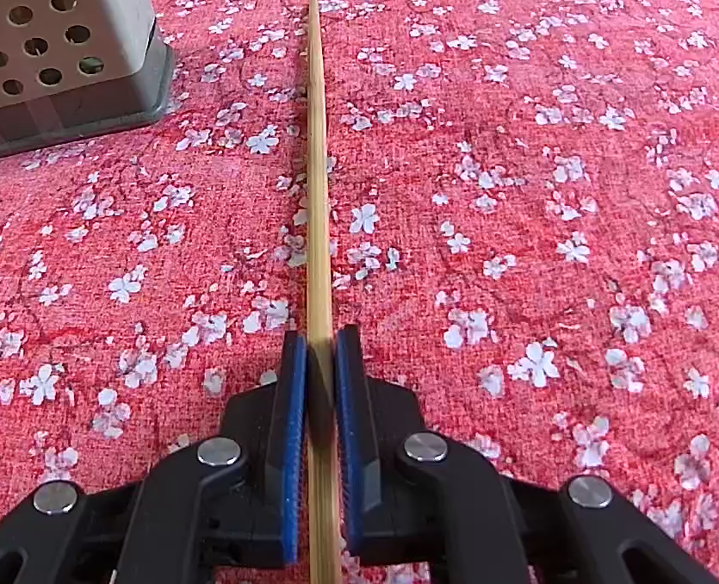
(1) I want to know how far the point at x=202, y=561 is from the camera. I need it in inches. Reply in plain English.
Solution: Looks like 2.5 inches.
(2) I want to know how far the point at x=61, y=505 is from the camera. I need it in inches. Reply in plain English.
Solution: Looks like 2.6 inches.
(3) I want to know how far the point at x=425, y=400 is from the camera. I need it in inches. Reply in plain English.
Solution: Looks like 4.9 inches.
